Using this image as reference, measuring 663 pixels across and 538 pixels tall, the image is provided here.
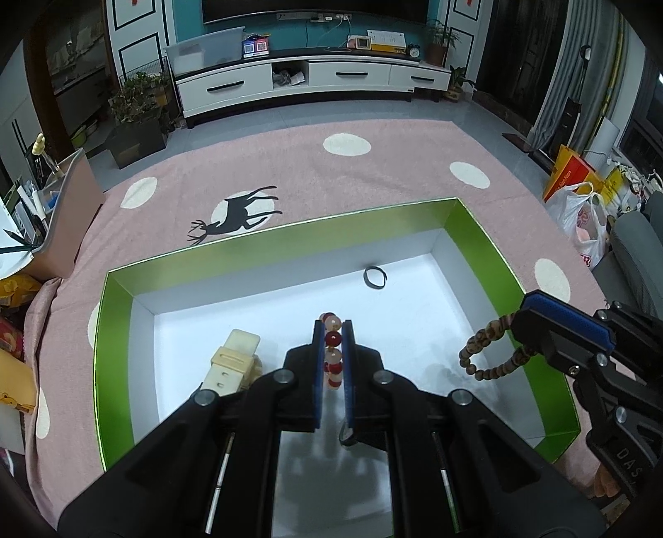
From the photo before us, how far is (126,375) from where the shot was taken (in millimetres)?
119

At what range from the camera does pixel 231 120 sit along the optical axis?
53.89 inches

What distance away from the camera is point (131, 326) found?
145mm

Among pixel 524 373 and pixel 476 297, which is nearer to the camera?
pixel 524 373

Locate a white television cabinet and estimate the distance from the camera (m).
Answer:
[315,83], 1.379 m

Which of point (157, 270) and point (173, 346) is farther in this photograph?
point (173, 346)

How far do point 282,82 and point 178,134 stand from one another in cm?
76.8

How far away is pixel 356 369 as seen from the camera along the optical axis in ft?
0.28

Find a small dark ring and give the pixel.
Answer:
(374, 276)

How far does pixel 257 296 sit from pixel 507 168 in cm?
165.3

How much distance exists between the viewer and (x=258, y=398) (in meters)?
0.07

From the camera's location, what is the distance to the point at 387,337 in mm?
189

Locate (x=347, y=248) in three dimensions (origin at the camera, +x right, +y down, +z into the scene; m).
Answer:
(0.012, -0.010, 0.192)

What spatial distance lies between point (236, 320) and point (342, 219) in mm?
116

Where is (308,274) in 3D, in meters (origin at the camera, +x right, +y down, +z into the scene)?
(-0.018, 0.009, 0.203)

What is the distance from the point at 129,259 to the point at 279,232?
0.21m

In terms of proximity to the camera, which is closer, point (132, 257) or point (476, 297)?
point (476, 297)

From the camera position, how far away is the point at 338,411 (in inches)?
6.14

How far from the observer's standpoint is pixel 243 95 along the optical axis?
129.1 centimetres
